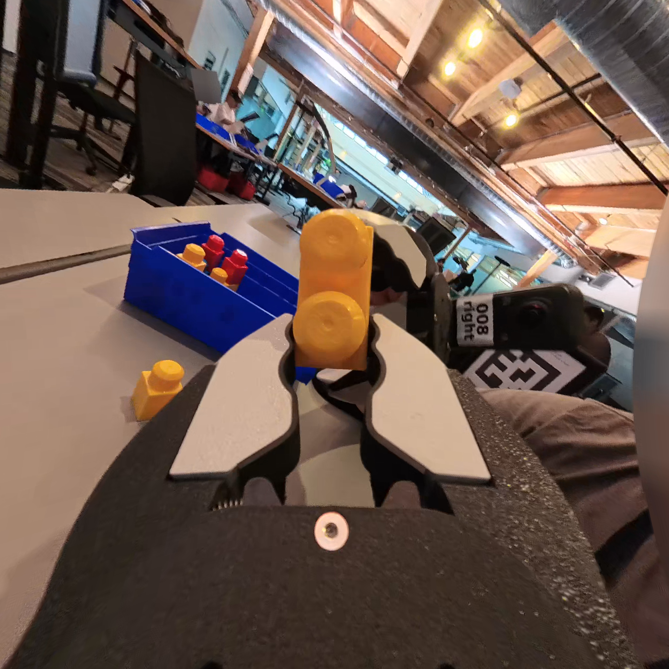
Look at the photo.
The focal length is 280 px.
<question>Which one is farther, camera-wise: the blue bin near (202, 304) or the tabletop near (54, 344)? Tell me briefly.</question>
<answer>The more distant is the blue bin.</answer>
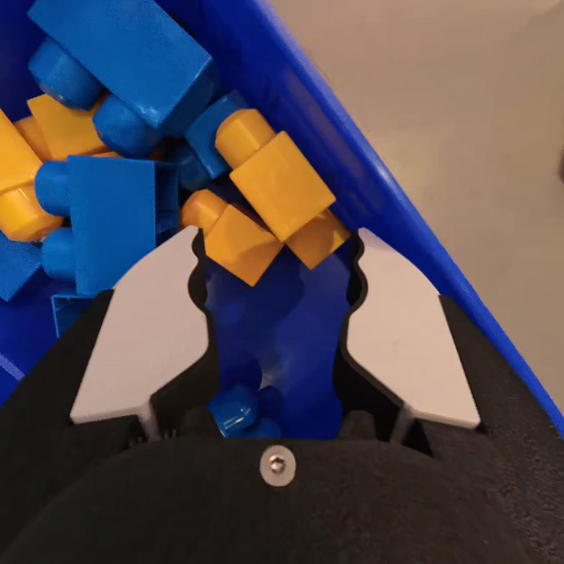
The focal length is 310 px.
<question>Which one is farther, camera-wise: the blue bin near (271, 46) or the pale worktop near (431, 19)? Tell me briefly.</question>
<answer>The more distant is the pale worktop.</answer>
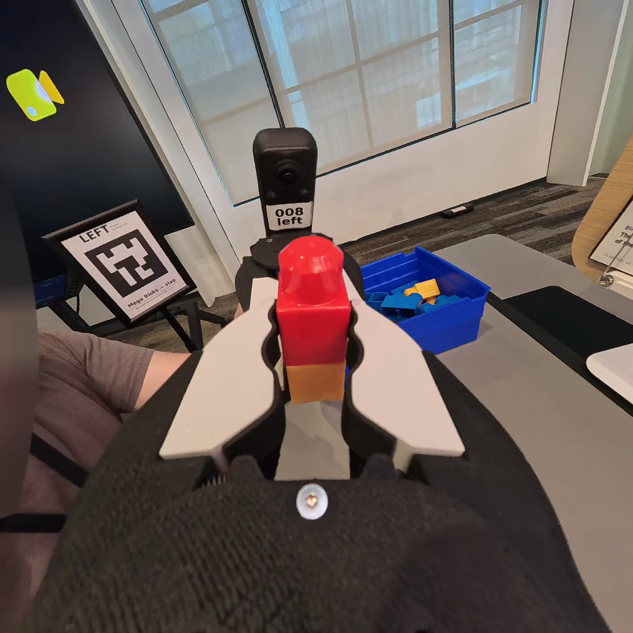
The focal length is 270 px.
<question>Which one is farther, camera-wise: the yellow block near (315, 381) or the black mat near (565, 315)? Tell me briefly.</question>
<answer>The more distant is the black mat.</answer>
